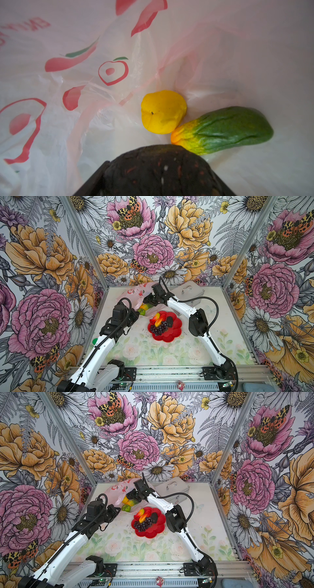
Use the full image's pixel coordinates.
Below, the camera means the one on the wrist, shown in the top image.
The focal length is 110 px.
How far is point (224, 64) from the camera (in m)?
0.157
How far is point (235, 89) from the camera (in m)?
0.148
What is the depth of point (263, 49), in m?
0.128
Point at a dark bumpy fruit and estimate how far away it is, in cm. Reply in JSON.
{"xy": [158, 166], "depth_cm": 6.9}
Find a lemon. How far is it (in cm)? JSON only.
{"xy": [163, 111], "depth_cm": 17.4}
